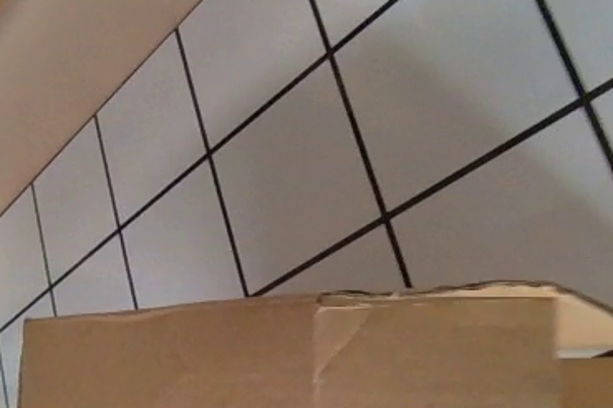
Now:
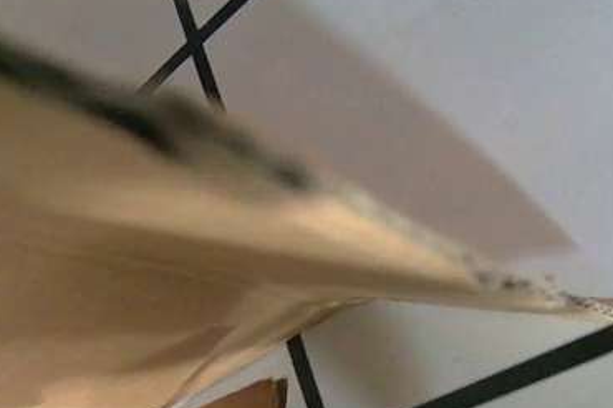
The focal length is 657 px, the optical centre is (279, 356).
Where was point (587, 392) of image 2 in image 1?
out of view
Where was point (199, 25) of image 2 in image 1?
[588, 90]
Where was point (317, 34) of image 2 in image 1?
out of view
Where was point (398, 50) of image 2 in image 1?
out of view
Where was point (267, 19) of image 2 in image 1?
out of view
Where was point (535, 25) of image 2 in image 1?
out of view
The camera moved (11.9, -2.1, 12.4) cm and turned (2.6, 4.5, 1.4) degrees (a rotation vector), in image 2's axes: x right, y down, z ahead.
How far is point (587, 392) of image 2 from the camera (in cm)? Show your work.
Same point in image 1: out of view, so can't triangulate
Depth ≈ 9.8 cm
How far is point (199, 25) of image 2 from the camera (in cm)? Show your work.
Same point in image 1: (588, 90)
Lens distortion: small
Without the rotation = (588, 90) rotated by (-2.6, -4.5, -1.4) degrees = (517, 126)
Disparity in x = 517 - 199 = 318 px
Pixels from centre = 517 - 279 = 238 px
Depth = (focal length · move right - pixels from centre · move ahead) / disparity = (657 · 11.9 - 238 · 12.4) / 318 = (7818.3 - 2951.2) / 318 = 4867.1 / 318 = 15.3 cm
